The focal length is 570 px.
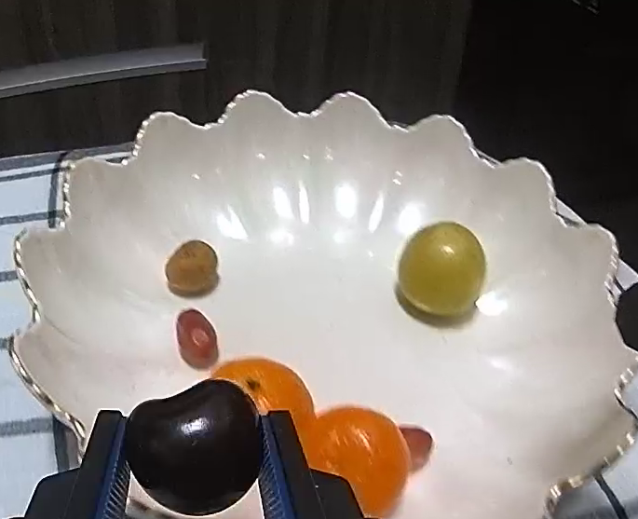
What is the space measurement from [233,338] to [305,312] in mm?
42

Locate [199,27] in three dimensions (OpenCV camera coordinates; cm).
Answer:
(-14.6, -30.9, 70.4)

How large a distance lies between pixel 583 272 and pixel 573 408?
77 mm

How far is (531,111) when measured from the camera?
2.466 ft

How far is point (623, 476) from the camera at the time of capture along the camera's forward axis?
0.242m

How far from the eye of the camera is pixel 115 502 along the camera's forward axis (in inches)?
3.57

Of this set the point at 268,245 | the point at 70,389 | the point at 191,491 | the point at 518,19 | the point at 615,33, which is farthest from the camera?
the point at 518,19

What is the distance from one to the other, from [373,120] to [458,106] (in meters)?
0.607

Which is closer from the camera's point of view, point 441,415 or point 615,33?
point 441,415

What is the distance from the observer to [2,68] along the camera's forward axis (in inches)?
24.42

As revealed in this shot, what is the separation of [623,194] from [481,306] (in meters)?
0.443

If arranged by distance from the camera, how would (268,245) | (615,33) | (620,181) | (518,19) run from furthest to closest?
(518,19) → (620,181) → (615,33) → (268,245)

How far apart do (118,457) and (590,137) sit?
70.8cm

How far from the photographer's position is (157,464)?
105 millimetres

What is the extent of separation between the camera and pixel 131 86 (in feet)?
2.342

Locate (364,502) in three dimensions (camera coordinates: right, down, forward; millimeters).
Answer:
(19, 84, 187)

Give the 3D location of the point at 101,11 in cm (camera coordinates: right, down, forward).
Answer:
(-25.8, -31.7, 63.4)

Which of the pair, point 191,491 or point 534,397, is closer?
point 191,491

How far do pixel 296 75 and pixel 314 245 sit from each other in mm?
543

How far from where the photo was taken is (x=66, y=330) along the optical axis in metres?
0.221

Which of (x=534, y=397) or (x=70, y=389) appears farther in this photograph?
(x=534, y=397)

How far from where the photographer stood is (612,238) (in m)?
0.268

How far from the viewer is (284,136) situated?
1.138 feet
